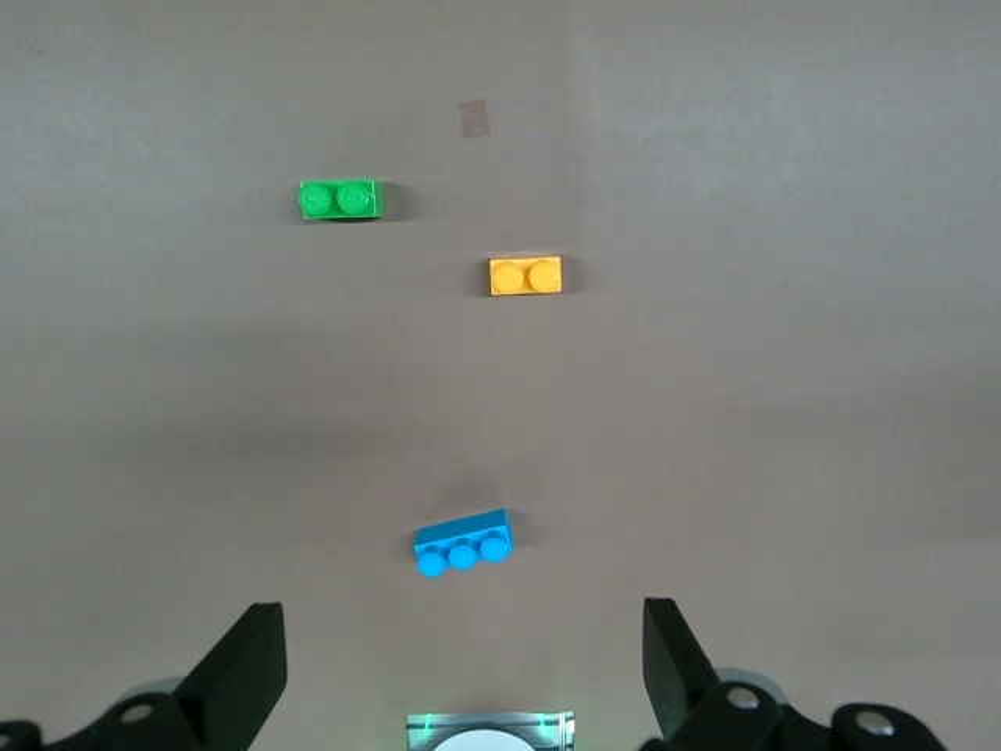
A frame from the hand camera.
(1) To set a cup at the far left of the pair in the image, next to which object should it go, the orange-yellow two-stud yellow block located at (x=512, y=274) or the green two-stud brick located at (x=324, y=199)?
Solution: the green two-stud brick
(2) Cropping steadily from the right border, which object starts losing pixels first: the orange-yellow two-stud yellow block located at (x=512, y=274) or the green two-stud brick located at (x=324, y=199)?
Solution: the orange-yellow two-stud yellow block
